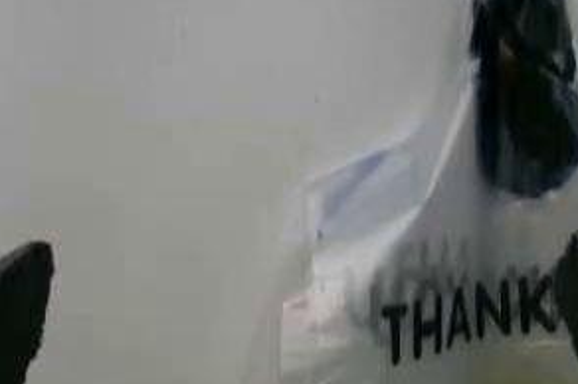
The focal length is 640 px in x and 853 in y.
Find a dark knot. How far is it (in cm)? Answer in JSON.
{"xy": [523, 64], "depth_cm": 39.7}
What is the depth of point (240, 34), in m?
0.399
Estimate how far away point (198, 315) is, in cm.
41.7
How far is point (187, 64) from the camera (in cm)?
39.5
